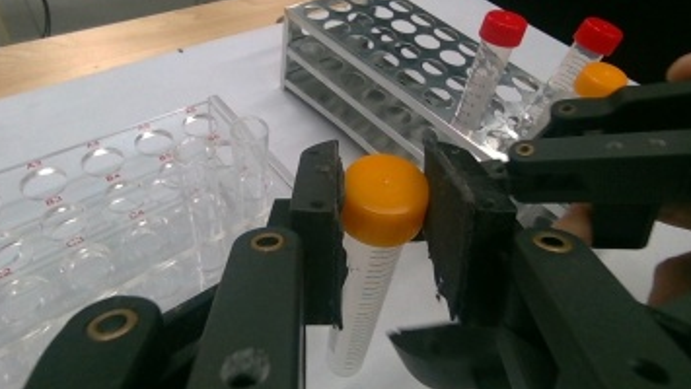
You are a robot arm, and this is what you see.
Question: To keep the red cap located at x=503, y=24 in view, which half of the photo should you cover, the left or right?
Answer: left

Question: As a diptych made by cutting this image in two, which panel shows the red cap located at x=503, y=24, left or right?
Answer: right

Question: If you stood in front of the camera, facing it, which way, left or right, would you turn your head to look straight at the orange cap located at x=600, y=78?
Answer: left

